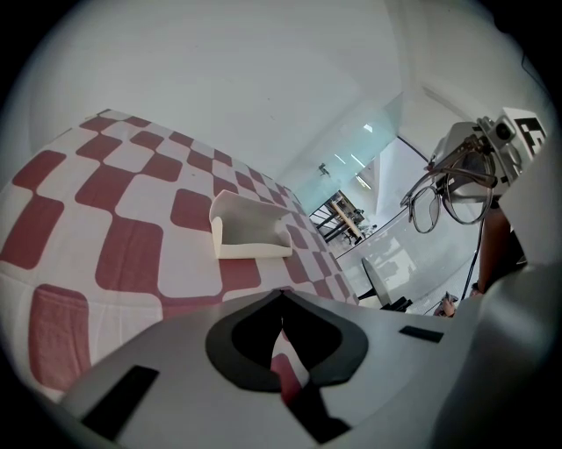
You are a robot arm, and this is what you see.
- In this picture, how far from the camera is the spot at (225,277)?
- 15.9 cm
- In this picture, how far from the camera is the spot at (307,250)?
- 38.1 cm
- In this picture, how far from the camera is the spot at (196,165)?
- 26.3 cm
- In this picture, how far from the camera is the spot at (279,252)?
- 25.8 cm
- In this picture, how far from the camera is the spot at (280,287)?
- 21.5 cm
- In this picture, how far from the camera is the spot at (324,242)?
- 53.6 cm
